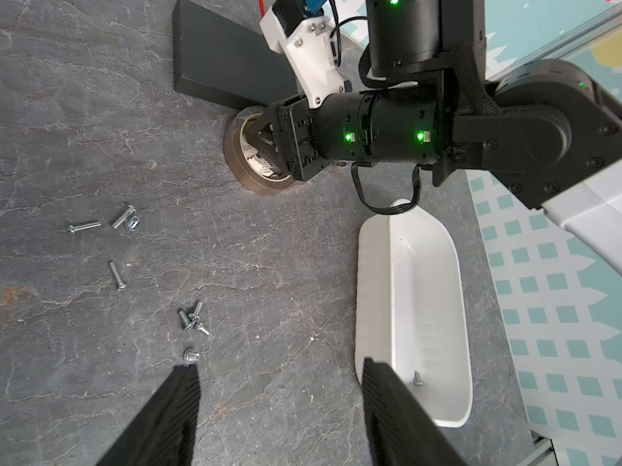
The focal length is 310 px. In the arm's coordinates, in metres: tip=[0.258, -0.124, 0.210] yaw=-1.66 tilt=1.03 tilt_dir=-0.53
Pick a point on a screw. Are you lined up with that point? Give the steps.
Screw: at (120, 282)
Where the gripper would land, going straight down: (129, 366)
Offset right in the image ≈ -0.017 m
Offset up in the image ≈ 0.058 m
Image right, in the arm's axes = (cos(yaw), sin(yaw)) = (cos(-1.66), sin(-1.66)) = (-0.089, -0.996)
Image up, in the arm's axes = (-sin(yaw), cos(yaw)) = (0.996, -0.089)
Move = offset right × image right + offset up × image up = -0.017 × (-0.089, -0.996) + 0.058 × (0.996, -0.089) = (0.059, 0.012) m
Target = tip + move = (0.258, -0.124) + (0.059, 0.012) = (0.317, -0.112) m
Distance to move = √(0.059² + 0.012²) = 0.060 m
Lined up (within 0.02 m)? 0.060 ≥ 0.02, so no
